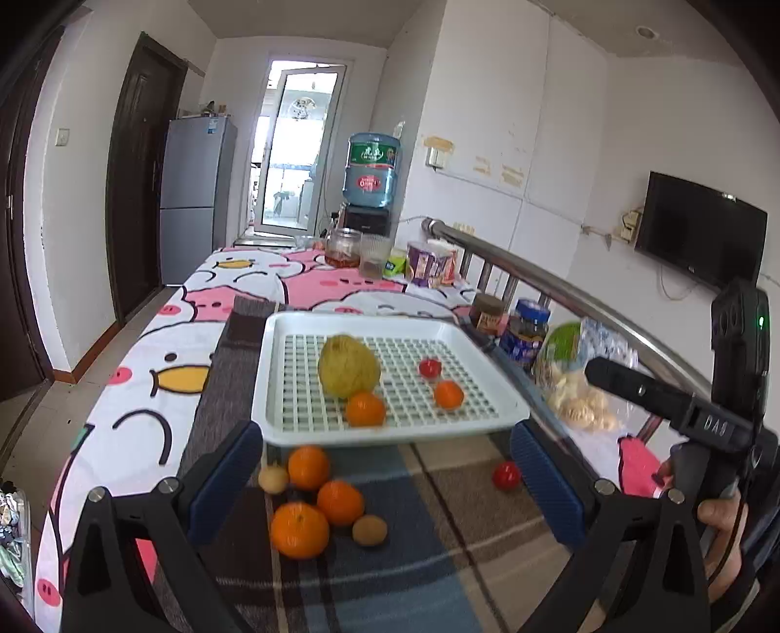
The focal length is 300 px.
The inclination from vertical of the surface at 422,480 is 90°.
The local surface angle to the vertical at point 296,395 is 89°.
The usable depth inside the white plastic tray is 2.7 cm.
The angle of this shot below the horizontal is 24°.
